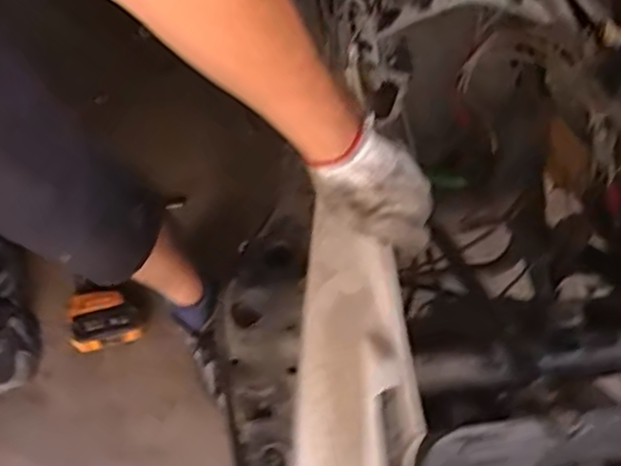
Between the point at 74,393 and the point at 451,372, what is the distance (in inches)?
34.44

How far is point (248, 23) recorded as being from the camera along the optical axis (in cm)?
38.8

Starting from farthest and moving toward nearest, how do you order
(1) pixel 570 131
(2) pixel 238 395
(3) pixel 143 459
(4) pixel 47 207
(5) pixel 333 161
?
(3) pixel 143 459
(1) pixel 570 131
(2) pixel 238 395
(4) pixel 47 207
(5) pixel 333 161

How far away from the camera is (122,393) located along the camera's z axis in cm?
115.7

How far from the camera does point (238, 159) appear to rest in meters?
1.305

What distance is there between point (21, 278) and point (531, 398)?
993 millimetres

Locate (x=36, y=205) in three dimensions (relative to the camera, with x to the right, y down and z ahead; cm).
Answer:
(-24.1, -2.4, 60.2)

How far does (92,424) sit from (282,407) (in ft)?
1.913

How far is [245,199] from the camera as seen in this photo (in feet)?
4.247

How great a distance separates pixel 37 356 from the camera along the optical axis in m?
1.134

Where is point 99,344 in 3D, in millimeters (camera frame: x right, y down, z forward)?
(-345, 183, 1124)

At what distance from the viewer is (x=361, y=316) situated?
509mm

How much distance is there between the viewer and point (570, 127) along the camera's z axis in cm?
87.6

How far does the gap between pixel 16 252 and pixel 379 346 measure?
0.911 m

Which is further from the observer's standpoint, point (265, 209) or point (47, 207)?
point (265, 209)

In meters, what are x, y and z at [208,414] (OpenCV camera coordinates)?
(-0.167, 0.297, 1.131)

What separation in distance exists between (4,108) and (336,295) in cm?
31.1

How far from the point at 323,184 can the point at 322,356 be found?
0.132 metres

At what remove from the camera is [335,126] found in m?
0.494

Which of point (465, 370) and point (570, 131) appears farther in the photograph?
point (570, 131)

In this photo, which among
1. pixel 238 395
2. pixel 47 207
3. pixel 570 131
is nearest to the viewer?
pixel 47 207

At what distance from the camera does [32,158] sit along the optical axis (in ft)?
1.938

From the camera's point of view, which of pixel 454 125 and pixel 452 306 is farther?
pixel 454 125
